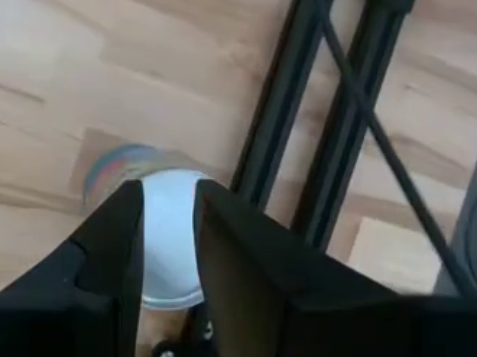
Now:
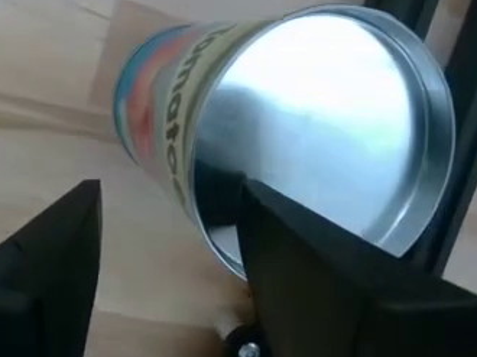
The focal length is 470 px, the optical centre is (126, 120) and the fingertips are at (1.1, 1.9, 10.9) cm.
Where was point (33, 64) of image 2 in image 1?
[35, 168]
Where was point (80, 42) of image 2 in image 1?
[63, 155]
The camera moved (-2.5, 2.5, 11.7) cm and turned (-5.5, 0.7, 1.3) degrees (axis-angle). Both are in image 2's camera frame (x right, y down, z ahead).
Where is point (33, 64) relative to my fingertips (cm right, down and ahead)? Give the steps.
Match in image 1: (35, 168)
Lens distortion: small
Corrected for the turn = (35, 168) rotated by (5.5, -0.7, -1.3) degrees = (30, 125)
Shift in y = 125 - 64 = 61 px
Pixels from centre = 125 - 120 = 5 px
Depth = (focal length * move down - pixels from centre * move ahead) / shift = (470 * 2.5 - 5 * 11.7) / 61 = (1175 - 58.5) / 61 = 1116.5 / 61 = 18.3 cm
Right of the camera = (x - centre x) * depth / focal length = (33 - 126) * 18.3 / 470 = -3.6 cm
Down from the camera = (y - centre y) * depth / focal length = (64 - 120) * 18.3 / 470 = -2.2 cm
From the fingertips = (right, down, depth) - fingertips = (-3.6, -2.2, 18.3) - (1.1, 1.9, 10.9) = (-4.7, -4.1, 7.4) cm
Would closing now pinch that exact spot? no
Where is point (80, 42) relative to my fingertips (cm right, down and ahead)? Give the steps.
Match in image 1: (63, 155)
Lens distortion: small
Corrected for the turn = (63, 155) rotated by (5.5, -0.7, -1.3) degrees = (58, 111)
Shift in y = 111 - 42 = 69 px
Pixels from centre = 111 - 120 = -9 px
Depth = (focal length * move down - pixels from centre * move ahead) / shift = (470 * 2.5 - (-9) * 11.7) / 69 = (1175 - (-105.3)) / 69 = 1280.3 / 69 = 18.6 cm
Right of the camera = (x - centre x) * depth / focal length = (80 - 126) * 18.6 / 470 = -1.8 cm
Down from the camera = (y - centre y) * depth / focal length = (42 - 120) * 18.6 / 470 = -3.1 cm
From the fingertips = (right, down, depth) - fingertips = (-1.8, -3.1, 18.6) - (1.1, 1.9, 10.9) = (-2.9, -5.0, 7.7) cm
Would closing now pinch that exact spot? no
